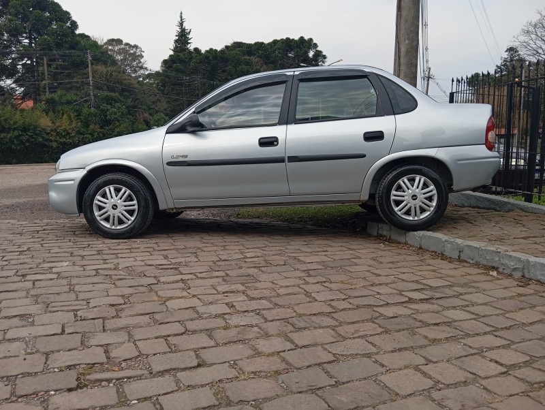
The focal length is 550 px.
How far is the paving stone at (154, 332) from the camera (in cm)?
340.0
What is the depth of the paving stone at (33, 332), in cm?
337.7
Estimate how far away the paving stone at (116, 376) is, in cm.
280.3
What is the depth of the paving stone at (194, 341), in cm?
324.4
